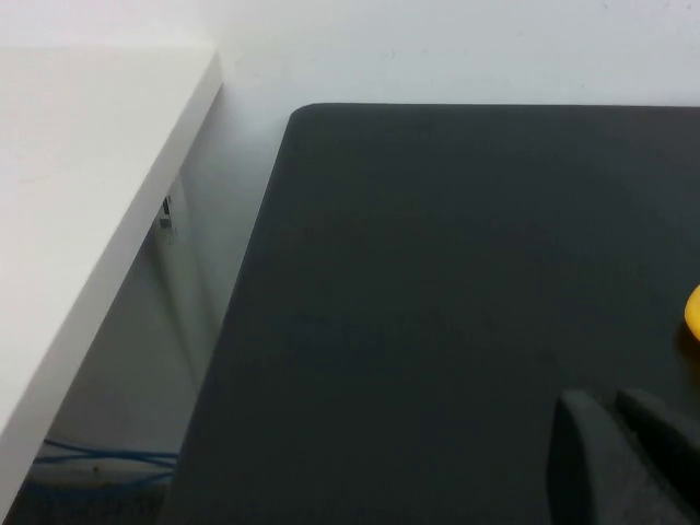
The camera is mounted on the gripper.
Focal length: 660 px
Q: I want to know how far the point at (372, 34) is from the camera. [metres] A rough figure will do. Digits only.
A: 0.63
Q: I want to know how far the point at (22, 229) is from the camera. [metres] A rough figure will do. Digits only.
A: 0.46
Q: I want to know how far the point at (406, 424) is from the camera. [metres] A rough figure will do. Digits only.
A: 0.36
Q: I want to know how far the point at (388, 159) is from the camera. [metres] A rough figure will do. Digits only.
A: 0.57
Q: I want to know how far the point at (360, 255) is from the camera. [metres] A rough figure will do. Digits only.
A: 0.47
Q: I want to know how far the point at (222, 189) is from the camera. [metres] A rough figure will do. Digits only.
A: 0.76
